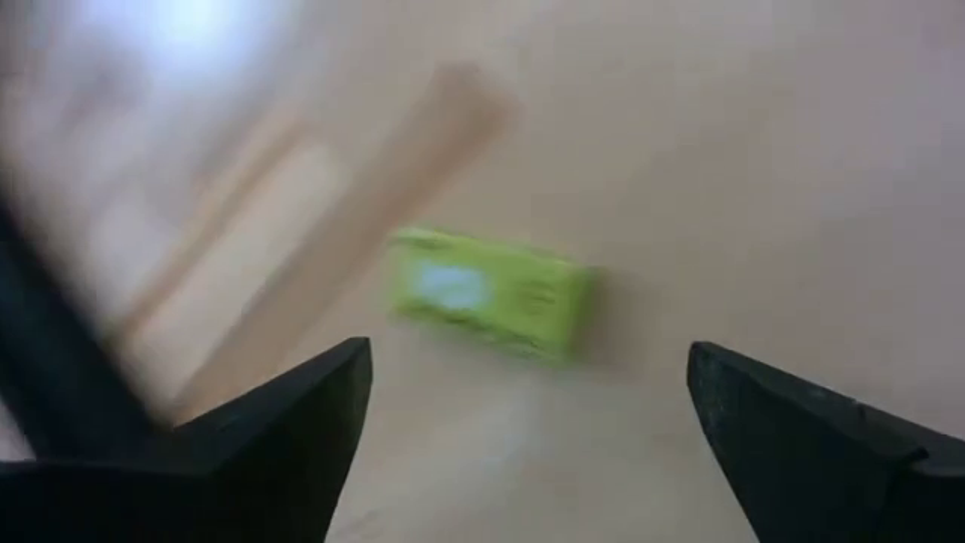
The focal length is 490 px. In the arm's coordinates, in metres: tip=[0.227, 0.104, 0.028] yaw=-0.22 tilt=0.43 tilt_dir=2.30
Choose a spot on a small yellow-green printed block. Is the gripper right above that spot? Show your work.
Small yellow-green printed block: pixel (501, 288)
Where the gripper would land: (560, 333)
Offset right in the image ≈ -0.018 m
Offset up in the image ≈ 0.011 m
Image right, in the arm's axes = (cos(yaw), sin(yaw)) = (cos(-0.22), sin(-0.22)) = (0.976, -0.218)
Image up, in the arm's axes = (-sin(yaw), cos(yaw)) = (0.218, 0.976)
Move = offset right × image right + offset up × image up = -0.018 × (0.976, -0.218) + 0.011 × (0.218, 0.976) = (-0.015, 0.015) m
Target = tip + move = (0.227, 0.104) + (-0.015, 0.015) = (0.212, 0.119) m
Distance to move = √((-0.015)² + 0.015²) = 0.021 m
Lined up (within 0.02 m)? 0.021 ≥ 0.02, so no
